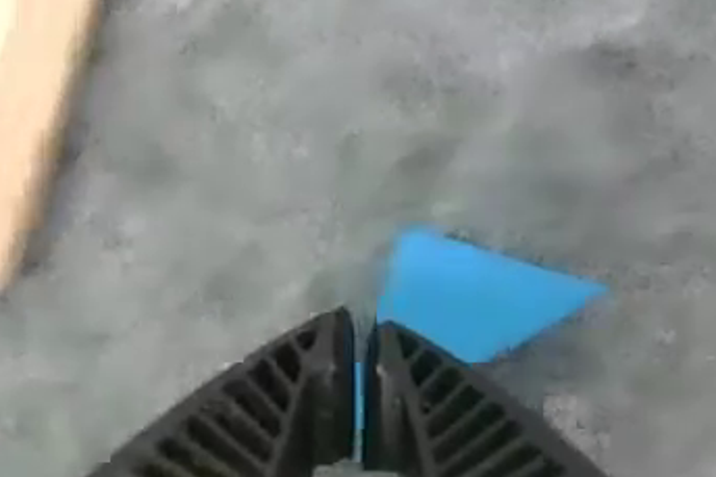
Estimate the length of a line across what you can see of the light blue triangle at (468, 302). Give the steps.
Actual size ≈ 2.7 cm
Opposite edges: (385, 277), (548, 327)
Size in pixels = sqrt((548 - 385)^2 + (327 - 277)^2) = 170 px
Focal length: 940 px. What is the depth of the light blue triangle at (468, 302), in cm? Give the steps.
Depth = focal length * actual size / size in pixels = 940 * 2.7 / 170 = 14.9 cm
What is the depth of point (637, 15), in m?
0.177
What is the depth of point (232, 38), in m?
0.157
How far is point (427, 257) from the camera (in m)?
0.148
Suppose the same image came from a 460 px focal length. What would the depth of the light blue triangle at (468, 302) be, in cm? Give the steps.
Depth = focal length * actual size / size in pixels = 460 * 2.7 / 170 = 7.3 cm
